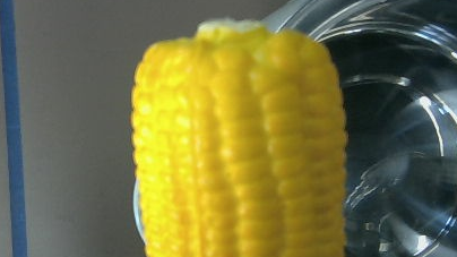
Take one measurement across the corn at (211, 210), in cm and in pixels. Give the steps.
Actual span ≈ 4.7 cm
Edges: (141, 210), (341, 210)
Span in the image = 341 - 141 = 200 px
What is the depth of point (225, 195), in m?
0.112
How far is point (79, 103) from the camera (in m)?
0.366
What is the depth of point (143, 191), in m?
0.128
